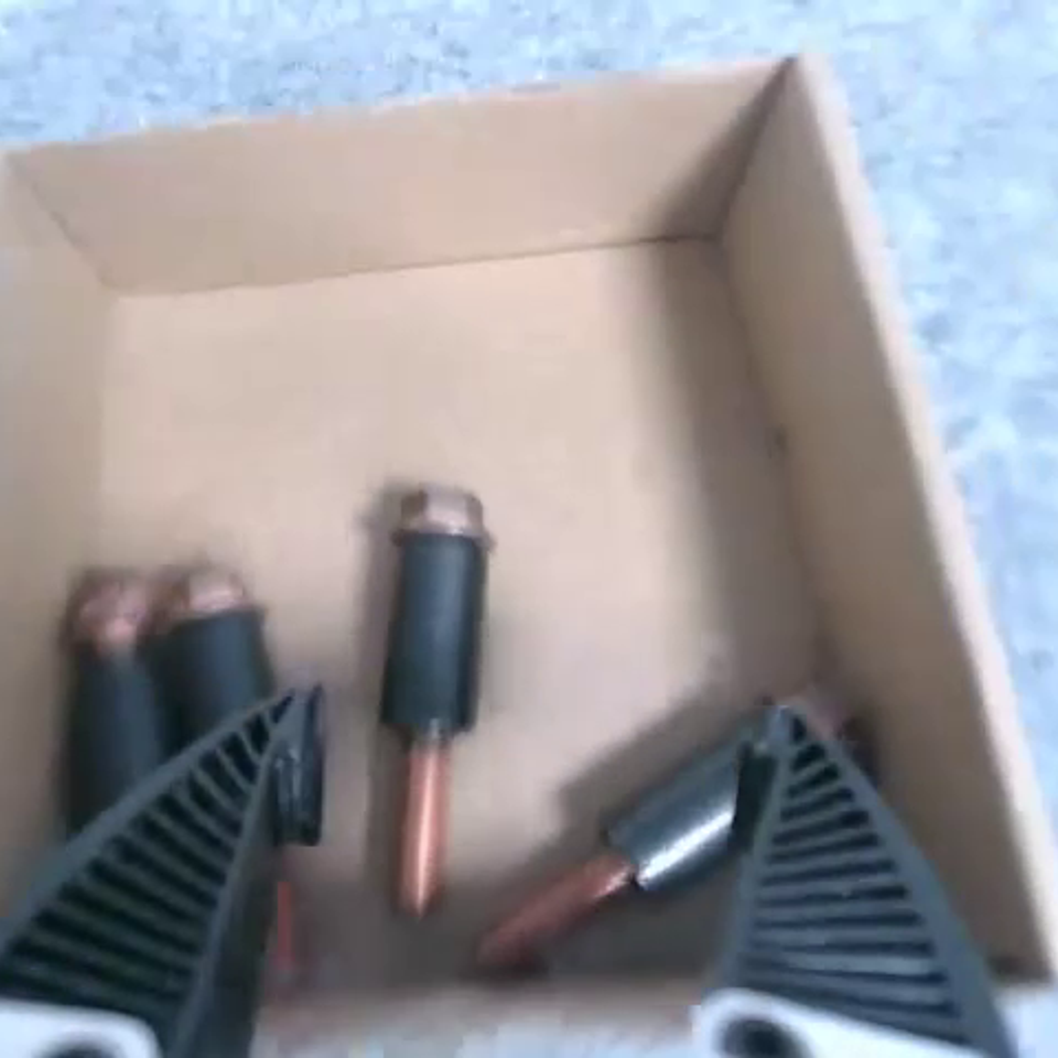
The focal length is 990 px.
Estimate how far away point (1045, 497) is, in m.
0.201
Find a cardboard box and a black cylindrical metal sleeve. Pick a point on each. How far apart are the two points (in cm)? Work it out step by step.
Cardboard box: pixel (596, 307), depth: about 22.4 cm
Black cylindrical metal sleeve: pixel (439, 596), depth: about 18.6 cm
Gap across the image: about 7.3 cm
Depth gap = 22.4 - 18.6 = 3.8 cm
Distance = sqrt(gap across the image^2 + depth gap^2) = sqrt(7.3^2 + 3.8^2) = 8.2 cm
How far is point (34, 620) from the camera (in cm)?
17.7
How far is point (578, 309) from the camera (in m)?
0.225
